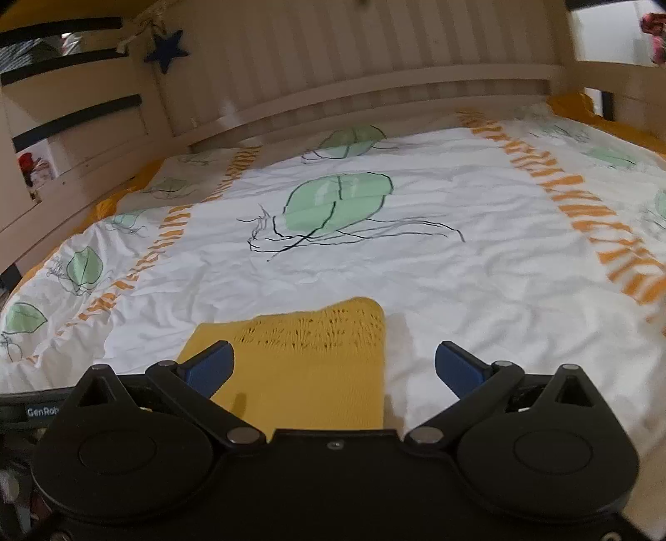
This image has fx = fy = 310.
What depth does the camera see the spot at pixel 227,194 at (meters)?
approximately 0.847 meters
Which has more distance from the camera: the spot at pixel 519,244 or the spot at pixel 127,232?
the spot at pixel 127,232
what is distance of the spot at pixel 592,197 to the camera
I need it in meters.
approximately 0.351 meters
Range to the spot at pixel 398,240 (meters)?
approximately 0.401 meters
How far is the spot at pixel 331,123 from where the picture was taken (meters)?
approximately 1.115 meters
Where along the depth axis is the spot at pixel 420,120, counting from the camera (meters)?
approximately 0.946 meters
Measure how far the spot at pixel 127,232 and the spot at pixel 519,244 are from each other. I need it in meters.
approximately 0.886 meters
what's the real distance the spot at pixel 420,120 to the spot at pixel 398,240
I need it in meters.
approximately 0.758 meters
